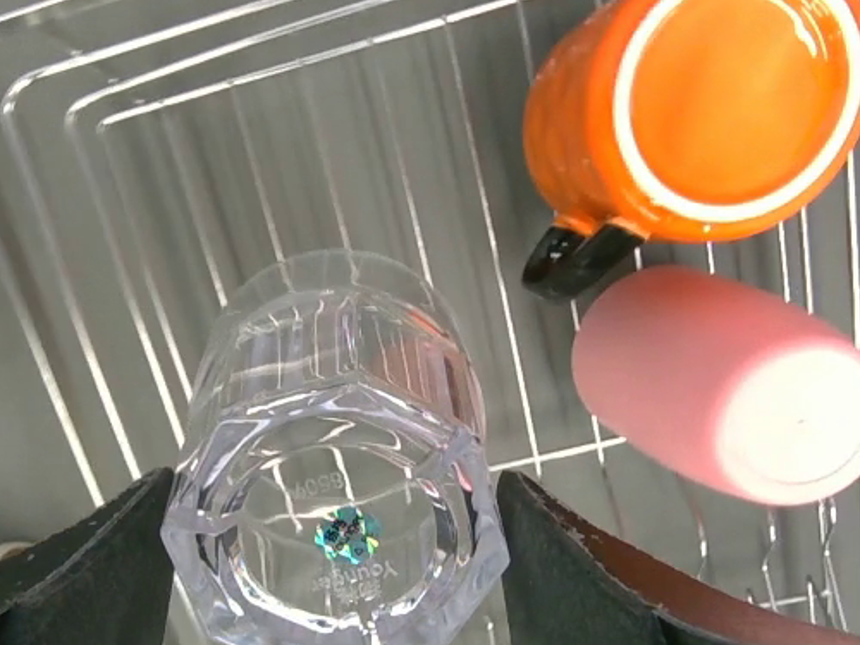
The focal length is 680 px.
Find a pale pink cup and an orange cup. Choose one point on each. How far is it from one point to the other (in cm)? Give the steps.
Pale pink cup: pixel (730, 384), depth ≈ 19.4 cm
Orange cup: pixel (699, 109), depth ≈ 19.3 cm
Offset across the image ≈ 8.0 cm
Depth offset = 19.4 − 19.3 = 0.1 cm
Distance = √(offset across the image² + depth offset²) = √(8.0² + 0.1²) = 8.0 cm
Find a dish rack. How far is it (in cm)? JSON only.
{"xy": [164, 135], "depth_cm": 30.1}
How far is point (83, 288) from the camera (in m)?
0.322
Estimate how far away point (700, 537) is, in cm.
35.3
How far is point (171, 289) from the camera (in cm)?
32.2
